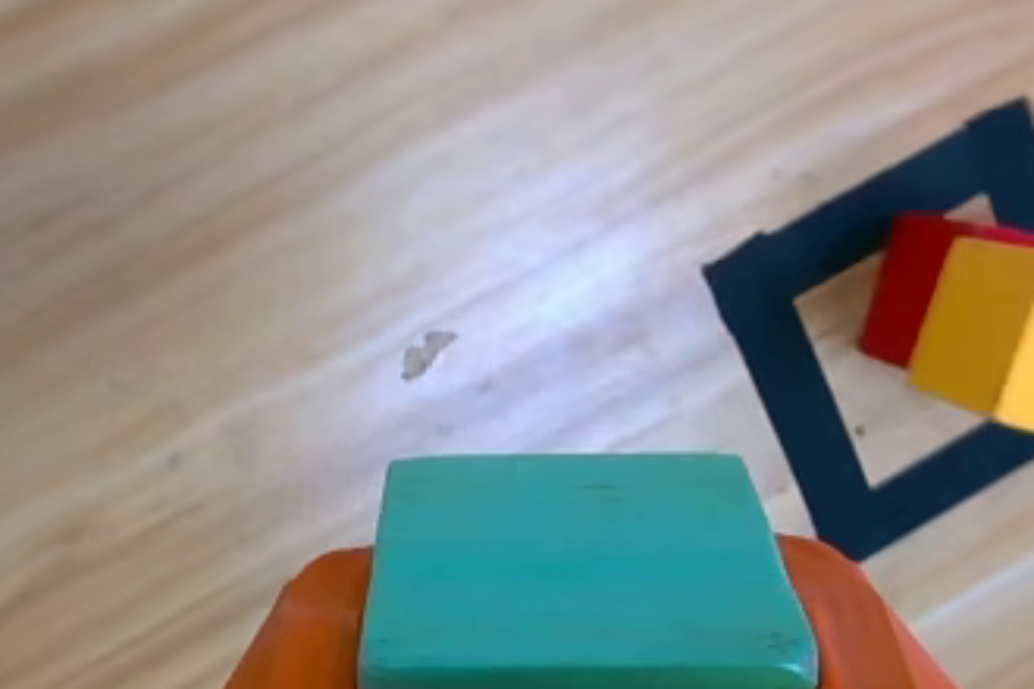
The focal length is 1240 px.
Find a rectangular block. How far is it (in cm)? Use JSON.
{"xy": [587, 637], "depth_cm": 11.4}
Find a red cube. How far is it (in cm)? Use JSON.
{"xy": [919, 242], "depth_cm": 32.6}
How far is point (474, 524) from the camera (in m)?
0.129
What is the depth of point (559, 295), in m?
0.329
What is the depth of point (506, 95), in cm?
31.2
